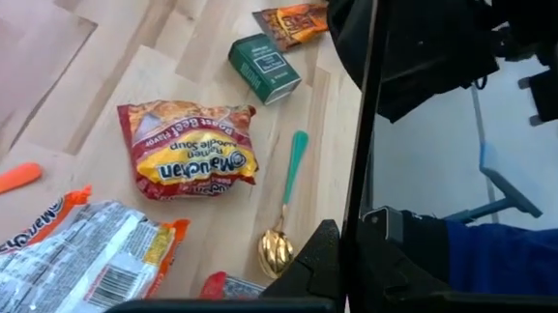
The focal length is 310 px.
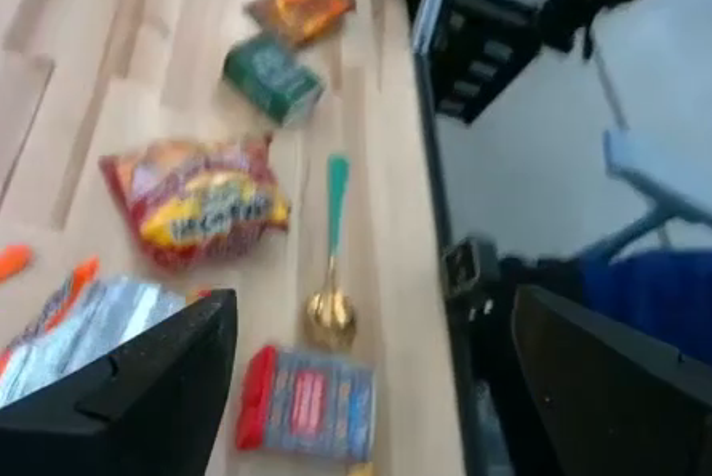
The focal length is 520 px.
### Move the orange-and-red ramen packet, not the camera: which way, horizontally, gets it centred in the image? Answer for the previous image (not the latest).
right

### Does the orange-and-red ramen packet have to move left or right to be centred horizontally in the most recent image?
right

